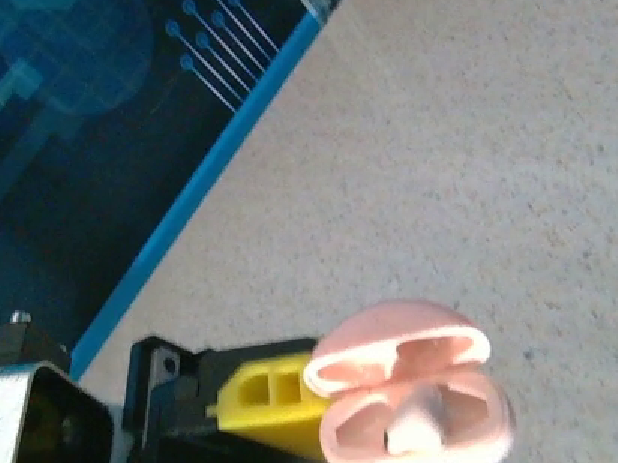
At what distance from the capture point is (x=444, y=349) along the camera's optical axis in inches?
5.82

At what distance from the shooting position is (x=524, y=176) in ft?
1.430

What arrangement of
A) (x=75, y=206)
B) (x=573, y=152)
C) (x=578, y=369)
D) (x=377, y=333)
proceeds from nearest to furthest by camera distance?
(x=377, y=333) < (x=578, y=369) < (x=573, y=152) < (x=75, y=206)

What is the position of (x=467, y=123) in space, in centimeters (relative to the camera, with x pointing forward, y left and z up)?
(50.7, -13.1, 8.9)

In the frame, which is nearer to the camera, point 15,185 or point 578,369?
point 578,369

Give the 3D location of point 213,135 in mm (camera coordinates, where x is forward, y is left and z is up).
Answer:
(810, 131, 130)

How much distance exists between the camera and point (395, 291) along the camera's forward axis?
443 mm

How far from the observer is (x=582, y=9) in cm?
50.5

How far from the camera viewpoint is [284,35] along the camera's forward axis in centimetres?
85.7

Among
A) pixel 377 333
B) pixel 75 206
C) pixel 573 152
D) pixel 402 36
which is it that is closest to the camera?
pixel 377 333

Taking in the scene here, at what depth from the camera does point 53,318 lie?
0.702 metres

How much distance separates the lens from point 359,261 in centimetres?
48.6

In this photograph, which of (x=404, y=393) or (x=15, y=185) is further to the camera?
(x=15, y=185)

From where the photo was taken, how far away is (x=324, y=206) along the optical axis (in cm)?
55.9

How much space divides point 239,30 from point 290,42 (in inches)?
3.21

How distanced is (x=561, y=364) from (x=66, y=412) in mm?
284

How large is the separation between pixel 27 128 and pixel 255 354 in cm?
58.8

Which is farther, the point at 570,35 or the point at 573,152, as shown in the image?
the point at 570,35

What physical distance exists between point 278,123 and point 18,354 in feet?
1.945

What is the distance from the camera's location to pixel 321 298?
0.486 meters

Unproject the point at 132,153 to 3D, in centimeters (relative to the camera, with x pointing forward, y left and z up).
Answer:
(74.0, 22.3, 9.8)

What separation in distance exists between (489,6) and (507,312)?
341 mm

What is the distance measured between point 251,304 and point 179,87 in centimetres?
36.1
